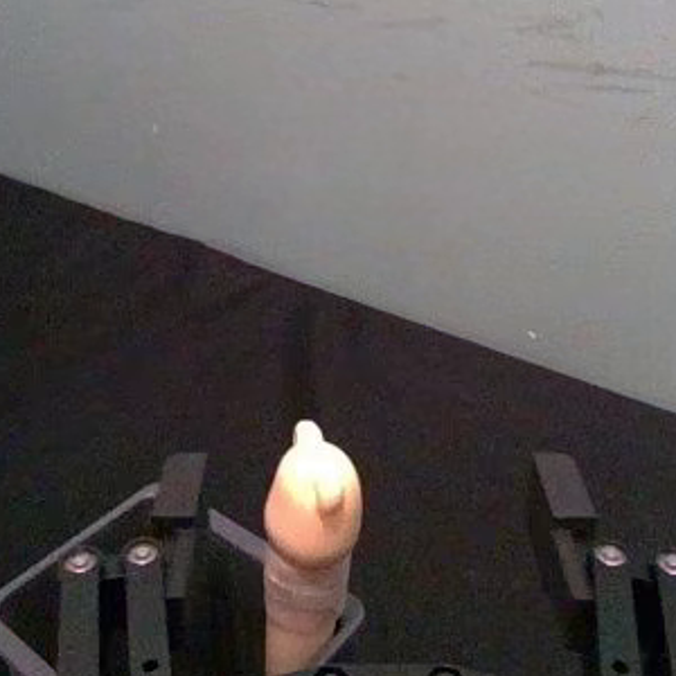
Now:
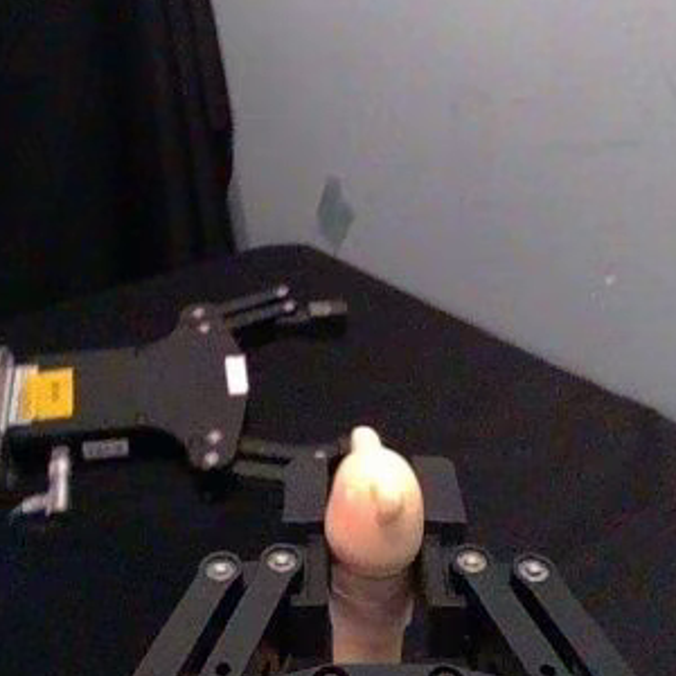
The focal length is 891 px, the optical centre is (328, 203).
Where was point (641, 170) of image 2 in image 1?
[167, 19]
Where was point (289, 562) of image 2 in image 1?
on the gripper
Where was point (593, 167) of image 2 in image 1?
[130, 22]
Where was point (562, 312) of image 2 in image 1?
[122, 165]
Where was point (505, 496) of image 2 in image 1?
[50, 323]
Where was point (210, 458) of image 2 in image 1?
out of view
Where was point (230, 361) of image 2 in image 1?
out of view
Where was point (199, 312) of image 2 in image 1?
out of view
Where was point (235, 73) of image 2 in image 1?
out of view
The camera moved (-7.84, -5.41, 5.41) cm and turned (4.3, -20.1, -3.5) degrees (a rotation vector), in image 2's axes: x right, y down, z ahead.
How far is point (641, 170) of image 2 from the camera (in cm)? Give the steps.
Same point in image 1: (167, 19)
Lens distortion: small
Without the rotation = (167, 19) rotated by (-4.3, 20.1, 3.5) degrees = (492, 89)
Shift in x = 492 - 641 = -149 px
Pixels from centre = 492 - 328 = 164 px
Depth = (focal length × move right - pixels from centre × move ahead) / shift = (891 × (-7.84) - 164 × 5.41) / (-149) = (-6985.44 - 887.24) / (-149) = -7872.68 / (-149) = 52.8 cm
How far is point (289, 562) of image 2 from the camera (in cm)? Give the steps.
Same point in image 1: it moves with the camera, so can't triangulate
Depth by eye ≈ 13.3 cm
